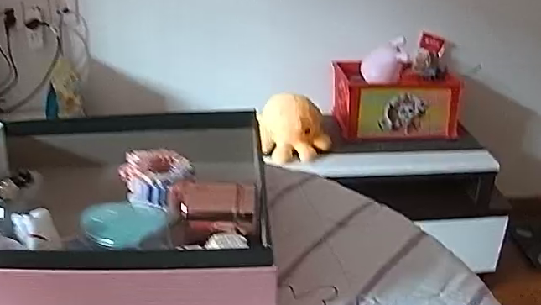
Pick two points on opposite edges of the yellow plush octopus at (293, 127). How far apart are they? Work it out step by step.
True span ~ 15.5 cm
Endpoints: (290, 93), (297, 157)
Apparent span = sqrt((297 - 290)**2 + (157 - 93)**2) = 64 px
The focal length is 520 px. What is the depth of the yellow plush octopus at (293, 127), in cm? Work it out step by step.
Depth = focal length * true span / apparent span = 520 * 15.5 / 64 = 125.9 cm
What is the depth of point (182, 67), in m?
1.47
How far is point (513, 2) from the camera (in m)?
1.37
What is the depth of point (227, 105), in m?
1.52
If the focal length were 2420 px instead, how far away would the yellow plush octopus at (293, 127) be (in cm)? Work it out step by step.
Depth = focal length * true span / apparent span = 2420 * 15.5 / 64 = 586.1 cm
